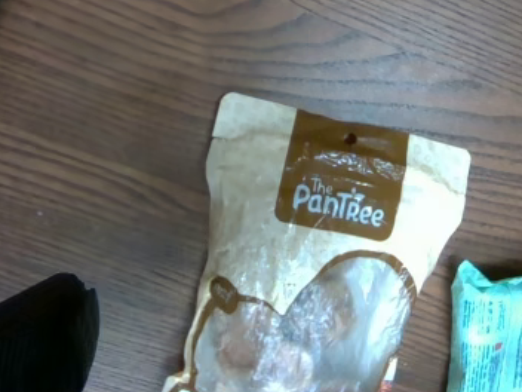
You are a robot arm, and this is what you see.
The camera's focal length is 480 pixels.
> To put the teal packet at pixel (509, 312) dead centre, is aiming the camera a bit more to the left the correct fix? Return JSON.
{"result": "no"}
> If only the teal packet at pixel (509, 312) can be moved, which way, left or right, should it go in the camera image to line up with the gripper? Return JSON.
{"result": "left"}
